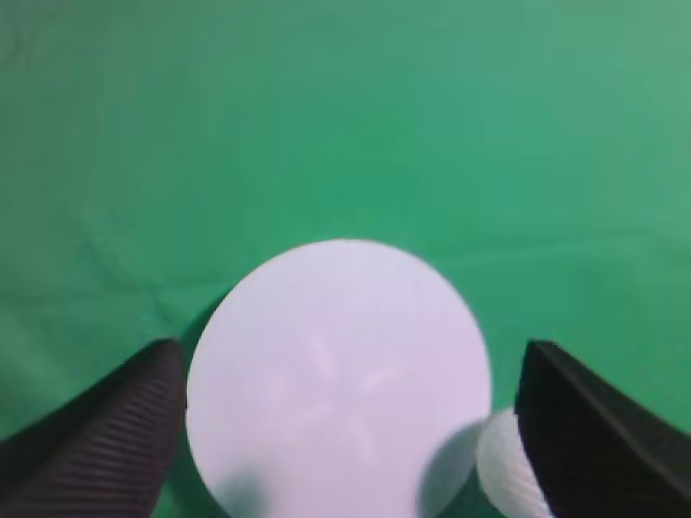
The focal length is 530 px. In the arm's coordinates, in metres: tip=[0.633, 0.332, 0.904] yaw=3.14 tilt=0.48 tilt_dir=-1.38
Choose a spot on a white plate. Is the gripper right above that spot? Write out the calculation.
White plate: pixel (337, 378)
Where the gripper would land: (373, 344)
Offset right in the picture ≈ -0.014 m
Offset up in the picture ≈ -0.012 m
Picture right, in the arm's axes = (cos(yaw), sin(yaw)) = (cos(3.14), sin(3.14)) = (-1.000, 0.002)
Picture up, in the arm's axes = (-sin(yaw), cos(yaw)) = (-0.002, -1.000)
Move = offset right · picture right + offset up · picture up = -0.014 · (-1.000, 0.002) + (-0.012) · (-0.002, -1.000) = (0.014, 0.012) m
Target = tip + move = (0.633, 0.332) + (0.014, 0.012) = (0.647, 0.344) m
Length of the move = √(0.014² + 0.012²) = 0.018 m
Lined up (within 0.02 m)? 0.018 < 0.02, so yes
